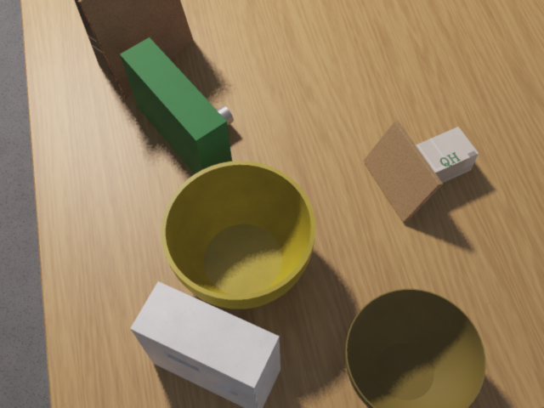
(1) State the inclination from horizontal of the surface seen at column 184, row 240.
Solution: ~64°
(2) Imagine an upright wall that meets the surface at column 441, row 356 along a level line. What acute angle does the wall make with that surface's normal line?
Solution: ~37°
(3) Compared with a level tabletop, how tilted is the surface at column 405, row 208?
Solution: ~60°
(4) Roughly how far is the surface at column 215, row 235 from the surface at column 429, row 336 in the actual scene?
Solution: ~26.8 cm
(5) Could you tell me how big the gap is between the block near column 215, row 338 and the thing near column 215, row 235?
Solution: ~1.6 cm
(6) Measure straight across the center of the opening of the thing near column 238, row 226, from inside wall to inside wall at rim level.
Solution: ~15.3 cm
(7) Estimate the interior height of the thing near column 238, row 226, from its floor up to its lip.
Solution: ~8.4 cm
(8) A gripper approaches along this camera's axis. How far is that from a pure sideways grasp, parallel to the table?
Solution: ~61°
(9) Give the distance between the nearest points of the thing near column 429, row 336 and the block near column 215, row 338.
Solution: ~6.5 cm
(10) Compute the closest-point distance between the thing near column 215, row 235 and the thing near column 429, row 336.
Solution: ~7.0 cm
